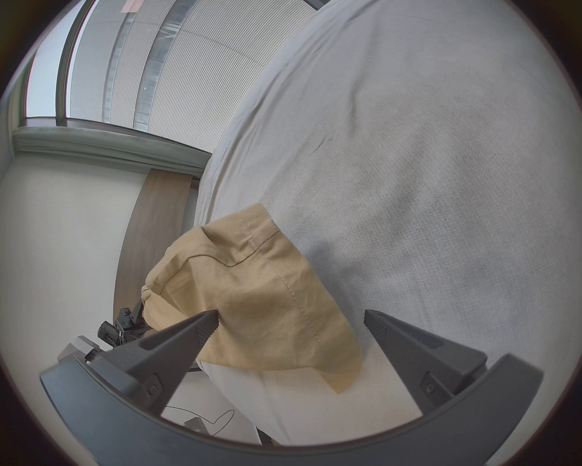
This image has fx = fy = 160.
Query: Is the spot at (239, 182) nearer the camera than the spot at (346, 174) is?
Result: no
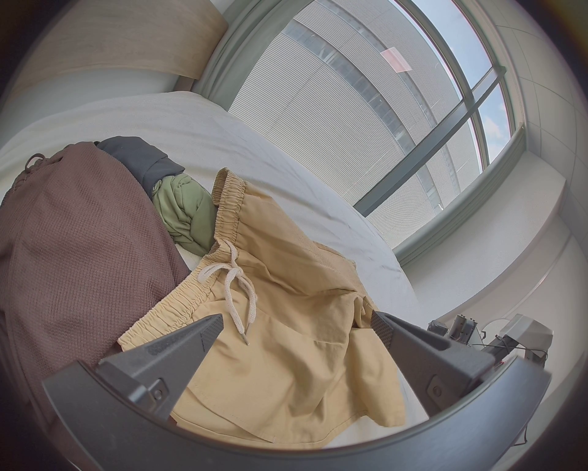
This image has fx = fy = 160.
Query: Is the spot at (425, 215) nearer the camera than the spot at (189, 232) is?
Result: no
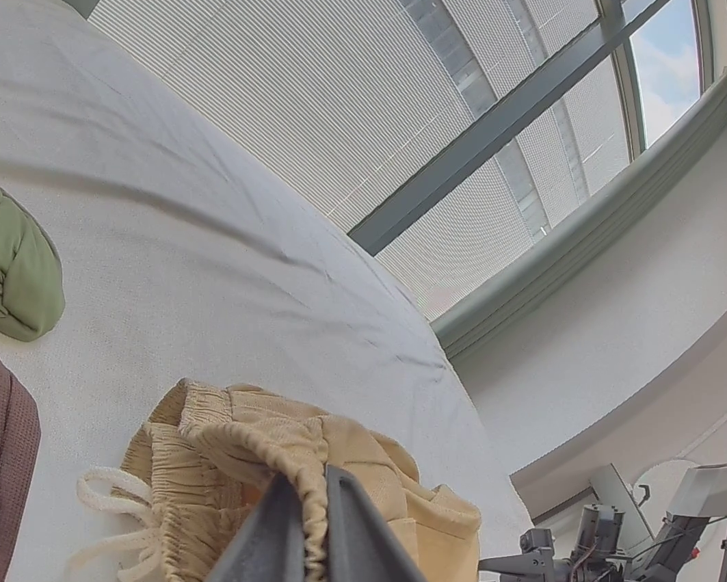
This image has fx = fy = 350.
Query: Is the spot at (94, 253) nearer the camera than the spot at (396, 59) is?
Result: yes
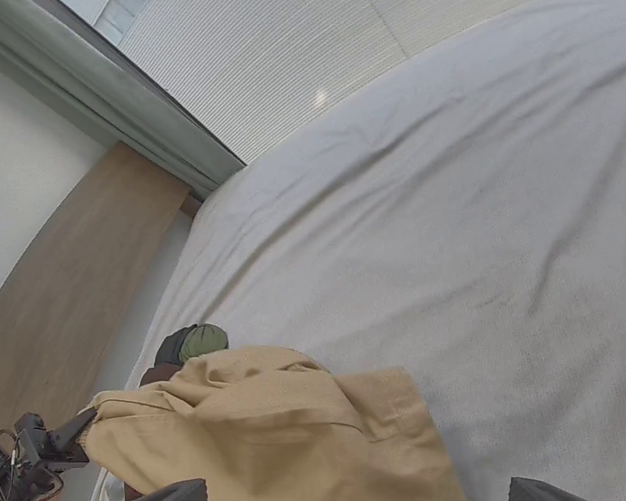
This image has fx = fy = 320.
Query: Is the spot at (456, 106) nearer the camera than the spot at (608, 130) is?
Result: no
